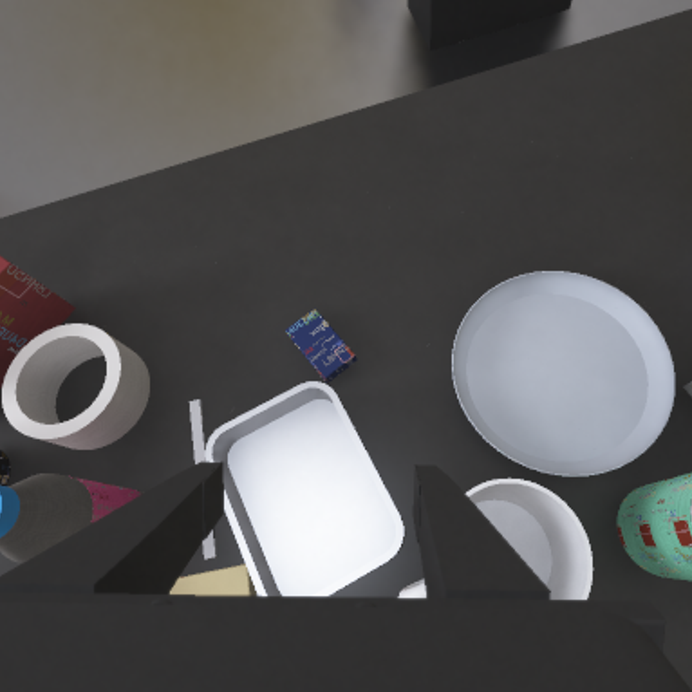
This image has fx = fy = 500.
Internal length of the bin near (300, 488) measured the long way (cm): 13.8 centimeters
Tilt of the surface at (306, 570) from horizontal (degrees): 0°
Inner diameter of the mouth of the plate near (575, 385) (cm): 17.5 centimeters
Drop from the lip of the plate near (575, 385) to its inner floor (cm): 1.7 centimeters
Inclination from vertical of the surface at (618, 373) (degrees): 90°
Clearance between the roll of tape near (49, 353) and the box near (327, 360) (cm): 13.1 centimeters
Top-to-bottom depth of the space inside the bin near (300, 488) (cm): 3.3 centimeters
